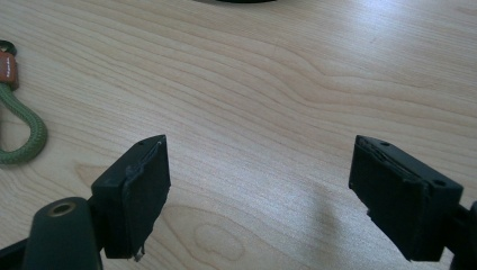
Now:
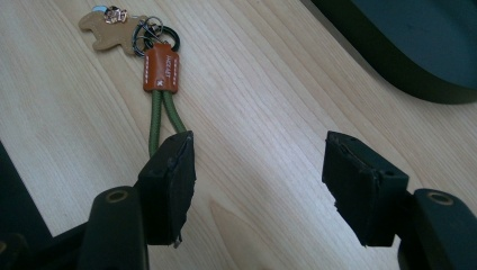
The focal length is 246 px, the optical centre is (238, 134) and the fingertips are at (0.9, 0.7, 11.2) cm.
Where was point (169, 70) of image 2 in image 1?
[2, 67]
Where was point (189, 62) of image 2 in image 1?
[29, 59]
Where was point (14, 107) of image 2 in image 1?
out of view
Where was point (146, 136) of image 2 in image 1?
out of view
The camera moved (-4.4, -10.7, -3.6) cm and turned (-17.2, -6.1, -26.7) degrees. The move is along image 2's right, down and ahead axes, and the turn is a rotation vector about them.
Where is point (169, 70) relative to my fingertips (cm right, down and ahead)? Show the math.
Same point in image 1: (2, 67)
Lens distortion: small
Corrected for the turn = (2, 67) rotated by (17.2, 6.1, 26.7) degrees = (83, -121)
Shift in y = -121 - 70 = -191 px
Pixels from centre = -121 - 134 = -255 px
Depth = (focal length * move down - pixels from centre * move ahead) / shift = (246 * (-10.7) - (-255) * (-3.6)) / (-191) = (-2632.2 - 918) / (-191) = -3550.2 / (-191) = 18.6 cm
Right of the camera = (x - centre x) * depth / focal length = (169 - 238) * 18.6 / 246 = -5.2 cm
Down from the camera = (y - centre y) * depth / focal length = (70 - 134) * 18.6 / 246 = -4.8 cm
Offset = (right, down, depth) - fingertips = (-5.2, -4.8, 18.6) - (0.9, 0.7, 11.2) = (-6.1, -5.5, 7.4) cm
Between the fingers? no
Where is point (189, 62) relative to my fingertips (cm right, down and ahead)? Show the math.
Same point in image 1: (29, 59)
Lens distortion: small
Corrected for the turn = (29, 59) rotated by (17.2, 6.1, 26.7) degrees = (111, -119)
Shift in y = -119 - 62 = -181 px
Pixels from centre = -119 - 134 = -253 px
Depth = (focal length * move down - pixels from centre * move ahead) / shift = (246 * (-10.7) - (-253) * (-3.6)) / (-181) = (-2632.2 - 910.8) / (-181) = -3543 / (-181) = 19.6 cm
Right of the camera = (x - centre x) * depth / focal length = (189 - 238) * 19.6 / 246 = -3.9 cm
Down from the camera = (y - centre y) * depth / focal length = (62 - 134) * 19.6 / 246 = -5.7 cm
Offset = (right, down, depth) - fingertips = (-3.9, -5.7, 19.6) - (0.9, 0.7, 11.2) = (-4.8, -6.4, 8.4) cm
Between the fingers? no
